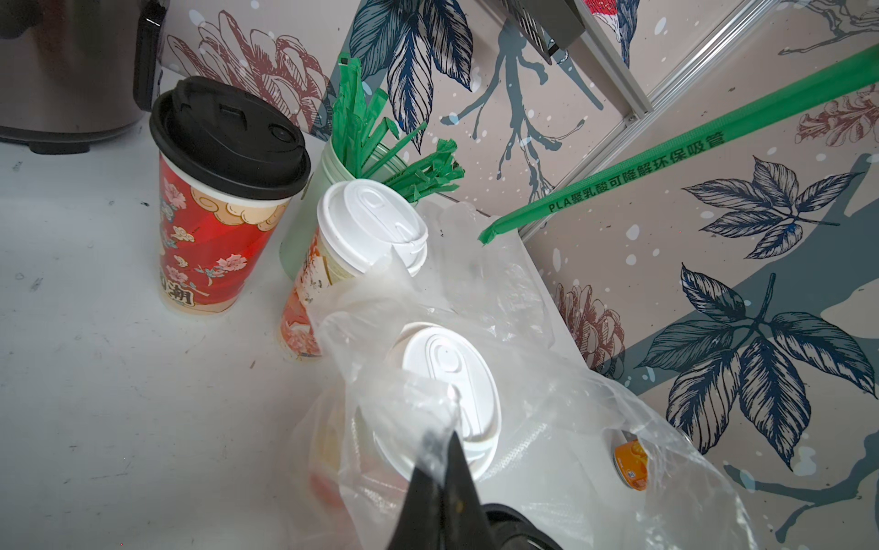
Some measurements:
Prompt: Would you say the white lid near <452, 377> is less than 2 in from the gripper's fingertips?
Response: no

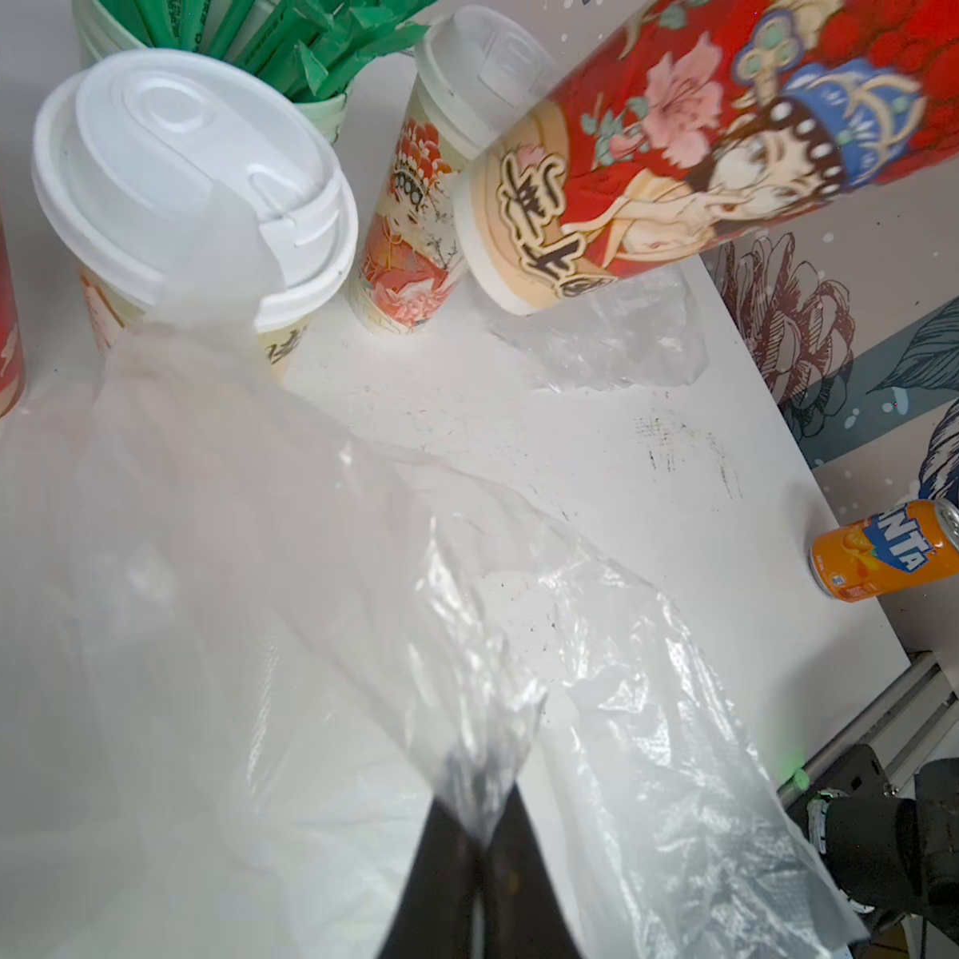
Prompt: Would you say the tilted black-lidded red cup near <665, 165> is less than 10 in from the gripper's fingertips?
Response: yes

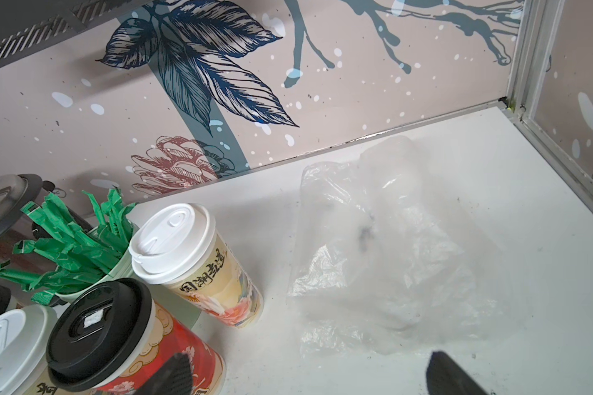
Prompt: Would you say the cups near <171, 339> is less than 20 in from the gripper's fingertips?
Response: yes

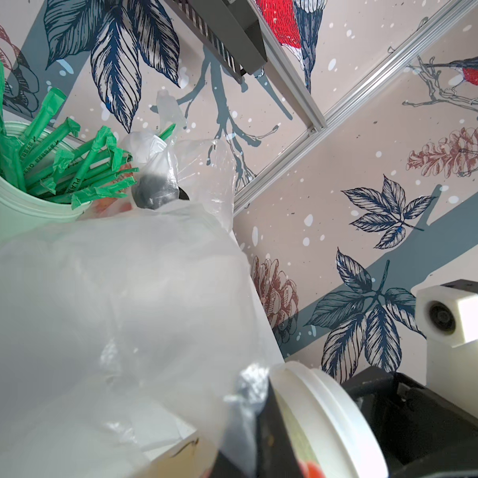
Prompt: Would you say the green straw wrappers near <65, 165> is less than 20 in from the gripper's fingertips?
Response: yes

